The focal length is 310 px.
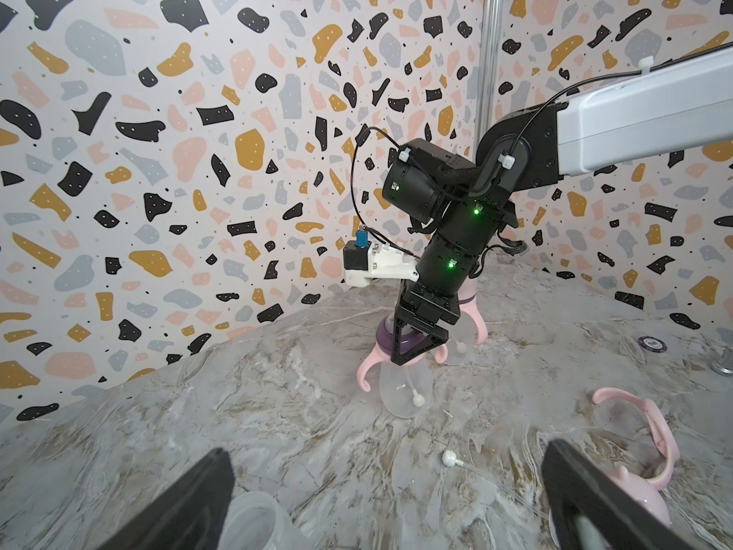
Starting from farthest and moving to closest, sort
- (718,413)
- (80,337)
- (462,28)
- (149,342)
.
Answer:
(462,28)
(149,342)
(80,337)
(718,413)

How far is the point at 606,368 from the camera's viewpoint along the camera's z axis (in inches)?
19.48

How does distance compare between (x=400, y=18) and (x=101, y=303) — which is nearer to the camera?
(x=101, y=303)

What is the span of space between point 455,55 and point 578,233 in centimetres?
51.3

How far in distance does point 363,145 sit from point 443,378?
497mm

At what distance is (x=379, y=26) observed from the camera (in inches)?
25.02

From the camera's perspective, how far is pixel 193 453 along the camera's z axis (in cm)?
44.1

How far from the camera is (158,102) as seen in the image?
49.5 centimetres

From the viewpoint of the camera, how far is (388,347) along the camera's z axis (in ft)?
1.298

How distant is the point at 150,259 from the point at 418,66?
66.7 centimetres

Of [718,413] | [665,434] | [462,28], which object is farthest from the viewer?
[462,28]

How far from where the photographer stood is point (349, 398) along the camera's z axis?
49.7cm

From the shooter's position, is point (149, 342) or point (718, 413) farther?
point (149, 342)

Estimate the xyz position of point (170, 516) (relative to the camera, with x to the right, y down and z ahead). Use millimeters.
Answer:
(-42, 49, 67)

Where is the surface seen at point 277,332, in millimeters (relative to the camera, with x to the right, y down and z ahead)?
(-186, 115, 660)

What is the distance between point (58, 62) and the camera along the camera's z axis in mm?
429

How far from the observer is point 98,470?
0.435m

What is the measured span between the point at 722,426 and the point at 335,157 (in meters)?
0.764

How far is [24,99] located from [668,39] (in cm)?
99.6

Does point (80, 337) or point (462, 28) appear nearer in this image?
point (80, 337)

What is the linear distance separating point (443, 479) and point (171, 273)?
553 millimetres

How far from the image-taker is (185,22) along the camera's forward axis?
19.06 inches

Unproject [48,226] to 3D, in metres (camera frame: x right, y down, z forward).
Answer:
(-0.459, -0.066, 0.471)
